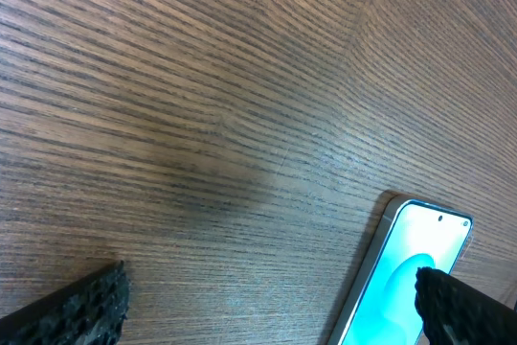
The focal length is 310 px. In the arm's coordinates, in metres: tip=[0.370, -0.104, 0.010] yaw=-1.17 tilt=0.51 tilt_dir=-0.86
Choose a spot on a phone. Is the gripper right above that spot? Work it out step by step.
Phone: pixel (424, 230)
Going straight down, the gripper lands at: (243, 245)
Gap right in the image: about 0.094 m
Gap up in the image: about -0.014 m (measured in the arm's xy plane; from this camera angle, the point appears above the landing spot)
Image right, in the arm's axes = (cos(yaw), sin(yaw)) = (cos(-1.17), sin(-1.17)) = (0.390, -0.921)
Image up, in the arm's axes = (-sin(yaw), cos(yaw)) = (0.921, 0.390)
Move = gap right * image right + gap up * image up = 0.094 * (0.390, -0.921) + (-0.014) * (0.921, 0.390) = (0.024, -0.092) m
Target = tip + move = (0.370, -0.104) + (0.024, -0.092) = (0.394, -0.196) m
Length of the move = sqrt(0.024^2 + (-0.092)^2) = 0.095 m
Lined up (within 0.02 m)? 0.095 >= 0.02, so no
